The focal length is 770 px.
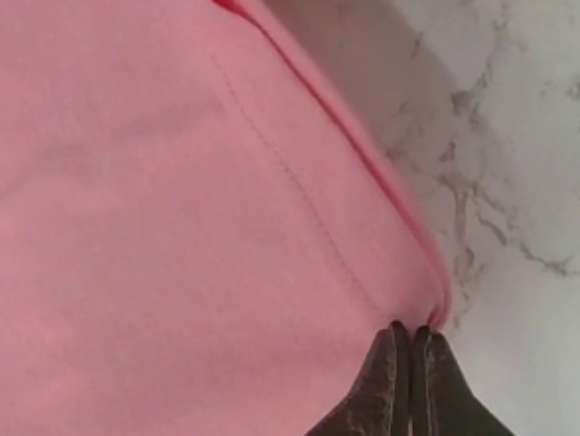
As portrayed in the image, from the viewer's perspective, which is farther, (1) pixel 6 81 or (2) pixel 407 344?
(1) pixel 6 81

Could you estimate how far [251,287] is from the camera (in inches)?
7.42

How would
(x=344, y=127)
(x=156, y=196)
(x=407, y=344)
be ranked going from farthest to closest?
1. (x=156, y=196)
2. (x=344, y=127)
3. (x=407, y=344)

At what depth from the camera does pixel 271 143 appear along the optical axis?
0.579 ft

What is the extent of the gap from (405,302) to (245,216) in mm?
43

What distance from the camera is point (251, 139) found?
7.04 inches

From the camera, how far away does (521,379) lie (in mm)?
184

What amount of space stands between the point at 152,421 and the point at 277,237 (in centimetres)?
6.6

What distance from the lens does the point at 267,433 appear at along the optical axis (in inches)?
7.90

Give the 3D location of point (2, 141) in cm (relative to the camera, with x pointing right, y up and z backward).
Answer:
(-6.9, 1.9, -20.3)

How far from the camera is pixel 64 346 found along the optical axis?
0.213 metres

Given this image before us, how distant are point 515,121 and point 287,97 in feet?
0.170

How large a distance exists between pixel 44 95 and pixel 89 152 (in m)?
0.017

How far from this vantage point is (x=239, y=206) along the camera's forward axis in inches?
7.24

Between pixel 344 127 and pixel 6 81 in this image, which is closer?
pixel 344 127

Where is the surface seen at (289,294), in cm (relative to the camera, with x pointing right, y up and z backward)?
(0.0, -1.8, -18.5)

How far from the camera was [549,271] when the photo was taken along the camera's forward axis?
17.6cm

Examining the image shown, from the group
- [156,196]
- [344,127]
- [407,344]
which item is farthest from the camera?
[156,196]

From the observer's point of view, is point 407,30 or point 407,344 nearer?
point 407,344

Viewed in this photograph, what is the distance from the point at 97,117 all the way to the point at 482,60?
0.299ft

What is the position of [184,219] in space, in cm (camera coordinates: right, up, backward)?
(-2.4, -0.1, -19.0)

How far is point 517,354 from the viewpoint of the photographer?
0.600ft
